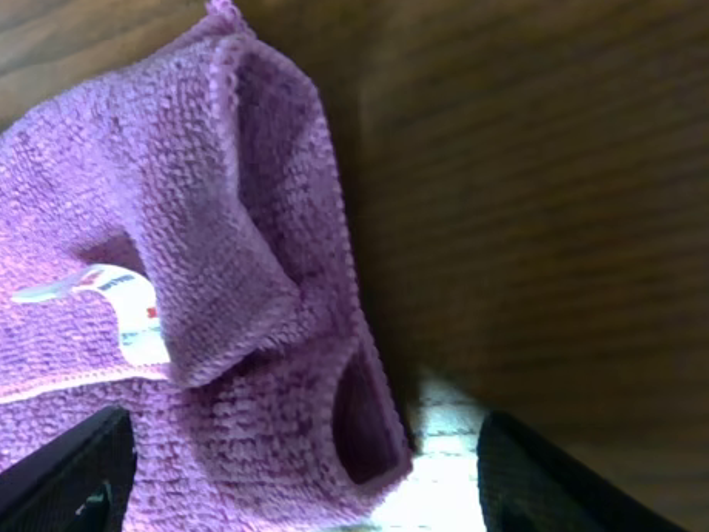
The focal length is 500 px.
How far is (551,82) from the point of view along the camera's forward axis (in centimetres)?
8.8

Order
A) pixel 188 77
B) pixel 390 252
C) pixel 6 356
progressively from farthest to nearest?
pixel 6 356 > pixel 390 252 > pixel 188 77

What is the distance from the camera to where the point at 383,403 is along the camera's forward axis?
0.095 m

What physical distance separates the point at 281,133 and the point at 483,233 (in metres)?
0.041

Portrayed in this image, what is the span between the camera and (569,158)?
88 mm

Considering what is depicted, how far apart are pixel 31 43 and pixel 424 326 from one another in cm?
13.4

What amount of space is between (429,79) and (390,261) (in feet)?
0.115

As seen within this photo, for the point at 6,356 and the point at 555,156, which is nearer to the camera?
the point at 555,156

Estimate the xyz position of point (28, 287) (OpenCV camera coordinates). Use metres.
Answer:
(-0.084, 0.006, 0.120)

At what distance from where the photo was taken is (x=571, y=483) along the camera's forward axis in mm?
69

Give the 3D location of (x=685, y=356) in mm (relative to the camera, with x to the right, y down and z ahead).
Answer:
(53, 15, 85)

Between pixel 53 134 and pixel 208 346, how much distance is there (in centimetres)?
5.3

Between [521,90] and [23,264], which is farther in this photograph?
[23,264]

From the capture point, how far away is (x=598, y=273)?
88 mm

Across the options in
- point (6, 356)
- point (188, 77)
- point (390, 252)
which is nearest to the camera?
point (188, 77)

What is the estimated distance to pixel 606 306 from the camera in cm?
8.8

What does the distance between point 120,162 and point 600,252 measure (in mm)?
86

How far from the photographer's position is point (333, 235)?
0.094 metres

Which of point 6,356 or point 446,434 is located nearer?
point 446,434

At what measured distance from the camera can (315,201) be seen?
0.094 m

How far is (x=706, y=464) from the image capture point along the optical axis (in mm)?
86

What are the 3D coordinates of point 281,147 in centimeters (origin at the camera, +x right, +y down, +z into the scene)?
(-1.4, -2.2, 9.3)
